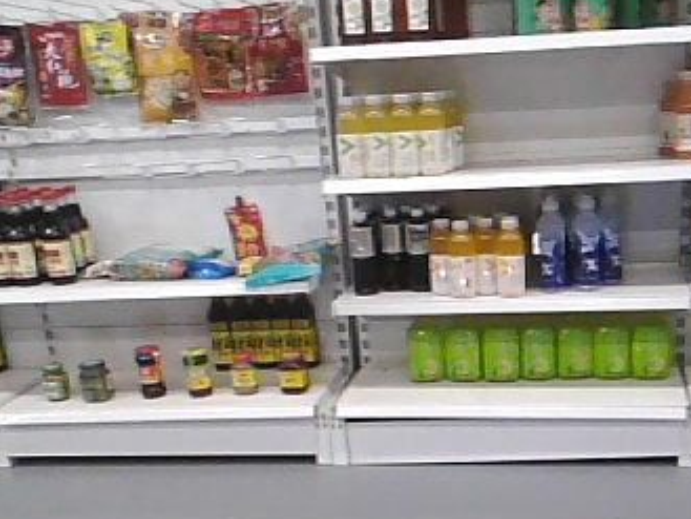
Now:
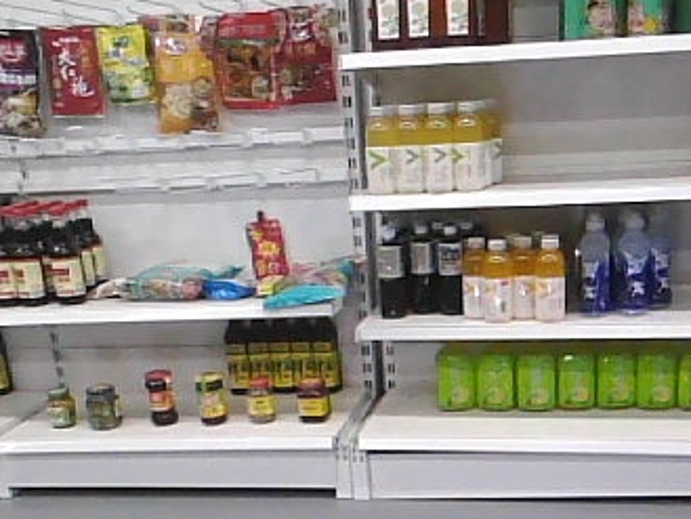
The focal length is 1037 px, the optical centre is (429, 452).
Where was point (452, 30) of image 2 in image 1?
[413, 26]
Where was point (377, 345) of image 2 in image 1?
[351, 321]
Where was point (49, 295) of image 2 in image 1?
[41, 275]
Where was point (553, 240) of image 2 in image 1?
[512, 221]
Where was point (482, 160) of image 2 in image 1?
[444, 147]
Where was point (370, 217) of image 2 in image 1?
[342, 200]
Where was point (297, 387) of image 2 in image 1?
[278, 362]
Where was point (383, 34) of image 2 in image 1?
[349, 30]
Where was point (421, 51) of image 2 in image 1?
[385, 45]
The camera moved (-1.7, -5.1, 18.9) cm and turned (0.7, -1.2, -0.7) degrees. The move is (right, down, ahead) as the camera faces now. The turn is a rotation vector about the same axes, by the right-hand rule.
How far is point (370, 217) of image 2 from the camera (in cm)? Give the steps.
In image 1: (342, 200)
Lens distortion: small
With the camera's turn undone = (342, 200) rotated by (-0.7, 1.2, 0.7) degrees = (367, 213)
Shift in y = 213 - 217 = -4 px, too small to triangulate
Depth ≈ 258.9 cm
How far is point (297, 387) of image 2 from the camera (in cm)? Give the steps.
In image 1: (278, 362)
Lens distortion: small
With the camera's turn undone = (278, 362) rotated by (-0.7, 1.2, 0.7) degrees = (301, 373)
Shift in y = 373 - 387 = -14 px
Pixels from centre = 373 - 452 = -79 px
Depth = (focal length * move down - pixels from centre * move ahead) / shift = (1037 * (-5.1) - (-79) * 18.9) / (-14) = (-5288.7 - (-1493.1)) / (-14) = -3795.6 / (-14) = 271.1 cm
